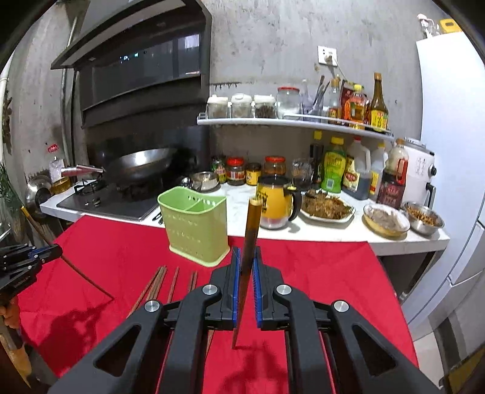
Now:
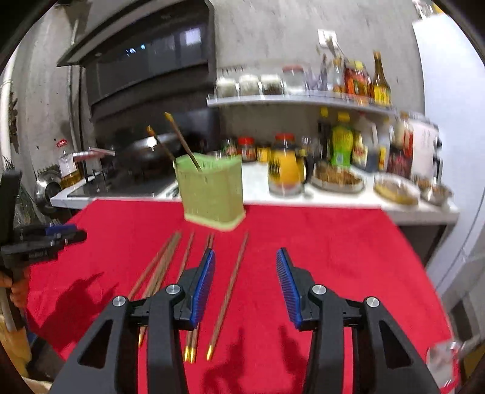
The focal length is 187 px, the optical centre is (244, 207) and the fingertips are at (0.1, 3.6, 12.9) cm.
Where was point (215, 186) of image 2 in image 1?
[198, 225]
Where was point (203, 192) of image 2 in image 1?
[187, 230]
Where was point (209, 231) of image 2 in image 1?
[194, 267]
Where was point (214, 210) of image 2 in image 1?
[197, 248]
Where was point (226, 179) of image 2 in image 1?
[209, 219]
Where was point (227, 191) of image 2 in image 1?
[210, 230]
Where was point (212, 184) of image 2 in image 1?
[195, 223]
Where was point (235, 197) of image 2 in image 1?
[219, 236]
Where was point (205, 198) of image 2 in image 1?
[189, 236]
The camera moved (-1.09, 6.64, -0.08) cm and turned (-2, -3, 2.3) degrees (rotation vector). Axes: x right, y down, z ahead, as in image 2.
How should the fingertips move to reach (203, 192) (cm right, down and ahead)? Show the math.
Match in image 1: (187, 230)
Lens distortion: small
Corrected for the turn = (187, 230) rotated by (2, 3, -2.3) degrees = (199, 225)
Parallax in y = 225 - 192 = 33 px
Pixels from centre = 225 - 207 = 18 px
Depth = (focal length × move down - pixels from centre × move ahead) / parallax = (187 × 6.64 - 18 × (-0.08)) / 33 = (1241.68 - (-1.44)) / 33 = 1243.12 / 33 = 37.7 cm
Right of the camera ≈ -8.4 cm
Down from the camera ≈ -3.0 cm
From the fingertips = (right, down, depth) - fingertips = (-8.4, -3.0, 37.7) - (0.1, 3.6, 12.9) = (-8.5, -6.6, 24.8) cm
Between the fingers? no
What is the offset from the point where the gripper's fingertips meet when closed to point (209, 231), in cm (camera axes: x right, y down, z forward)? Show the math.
Match in image 1: (194, 267)
Lens distortion: too large to triangulate
Depth ≈ 38.7 cm
Right of the camera = (x - centre x) × depth / focal length = (209 - 244) × 38.7 / 187 = -7.2 cm
Down from the camera = (y - centre y) × depth / focal length = (231 - 207) × 38.7 / 187 = 5.0 cm
From the fingertips = (right, down, depth) - fingertips = (-7.2, 5.0, 38.7) - (0.1, 3.6, 12.9) = (-7.3, 1.4, 25.8) cm
Between the fingers? no
